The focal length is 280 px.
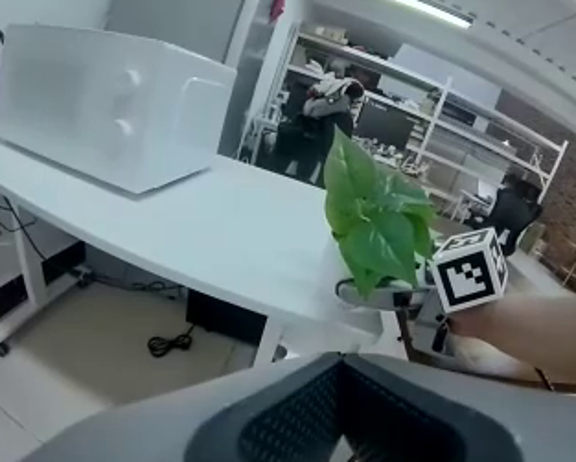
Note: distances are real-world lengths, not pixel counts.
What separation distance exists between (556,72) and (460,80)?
147.3cm

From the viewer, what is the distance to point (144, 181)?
1.469 feet

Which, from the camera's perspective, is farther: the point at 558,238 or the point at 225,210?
the point at 558,238

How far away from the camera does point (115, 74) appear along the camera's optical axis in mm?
371

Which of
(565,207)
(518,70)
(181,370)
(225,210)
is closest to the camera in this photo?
(225,210)

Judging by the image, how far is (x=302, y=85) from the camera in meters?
3.150

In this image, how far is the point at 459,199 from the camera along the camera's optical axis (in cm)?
317.3

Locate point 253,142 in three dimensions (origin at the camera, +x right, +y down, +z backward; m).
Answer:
(-0.402, -0.973, -3.027)

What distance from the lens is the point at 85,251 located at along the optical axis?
122.9cm

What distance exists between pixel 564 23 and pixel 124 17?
365.3cm

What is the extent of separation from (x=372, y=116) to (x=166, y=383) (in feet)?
9.438

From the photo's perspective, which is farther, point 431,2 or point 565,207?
point 565,207

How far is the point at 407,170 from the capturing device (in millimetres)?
2548

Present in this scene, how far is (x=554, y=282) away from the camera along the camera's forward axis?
10.106 ft

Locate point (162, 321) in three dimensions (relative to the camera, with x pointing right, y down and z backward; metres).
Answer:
(-0.558, 0.395, -1.191)

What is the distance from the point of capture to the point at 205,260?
0.371 meters

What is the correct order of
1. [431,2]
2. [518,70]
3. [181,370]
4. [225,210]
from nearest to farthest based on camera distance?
[225,210], [181,370], [431,2], [518,70]

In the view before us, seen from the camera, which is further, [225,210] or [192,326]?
[192,326]

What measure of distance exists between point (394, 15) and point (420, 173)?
2.406 metres

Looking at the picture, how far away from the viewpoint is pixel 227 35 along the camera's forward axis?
0.842 m

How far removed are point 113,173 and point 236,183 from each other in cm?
29.8

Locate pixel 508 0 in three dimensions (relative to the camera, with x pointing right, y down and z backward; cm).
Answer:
(217.6, -241.7, -178.6)

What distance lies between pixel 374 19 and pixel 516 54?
1964mm
